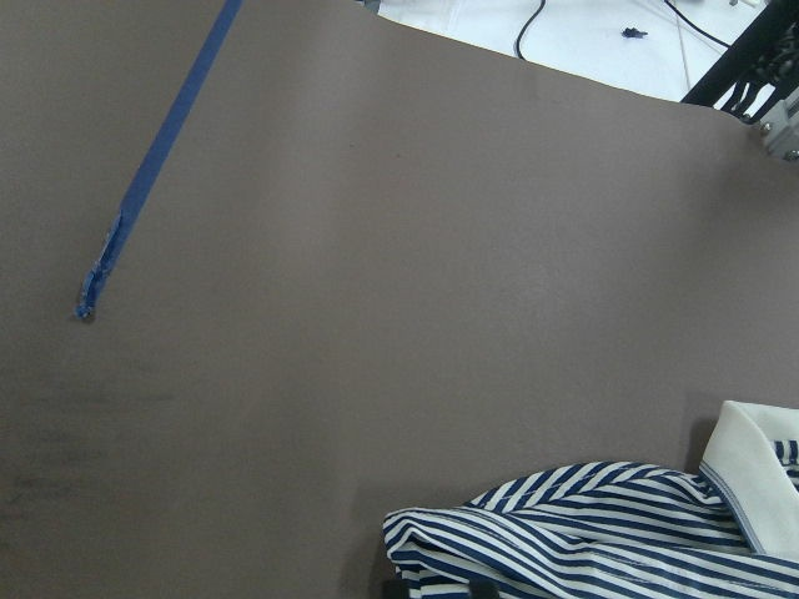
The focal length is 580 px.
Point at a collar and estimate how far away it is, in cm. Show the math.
Location: (742, 464)
Opposite edges: (749, 403), (749, 543)
Size in pixels = 543 - 403 = 140 px
Actual size ≈ 6.8 cm
Distance = focal length × actual size / size in pixels = 580 × 6.8 / 140 = 28.2 cm
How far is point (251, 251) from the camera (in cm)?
28.4
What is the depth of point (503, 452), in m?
0.261
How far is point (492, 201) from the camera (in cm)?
33.2
